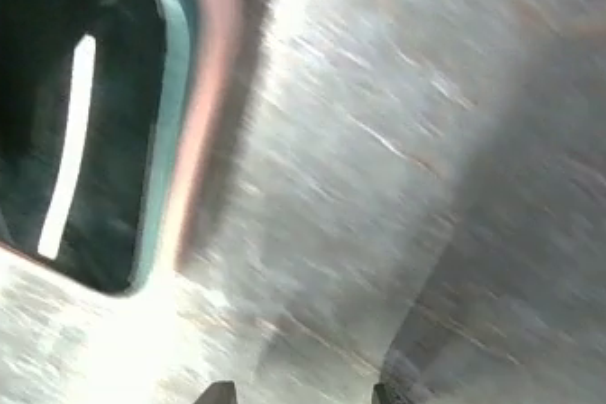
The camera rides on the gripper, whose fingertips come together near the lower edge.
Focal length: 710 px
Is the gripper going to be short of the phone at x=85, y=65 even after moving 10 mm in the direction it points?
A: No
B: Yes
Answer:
B
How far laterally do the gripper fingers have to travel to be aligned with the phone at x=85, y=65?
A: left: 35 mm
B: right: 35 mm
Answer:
A
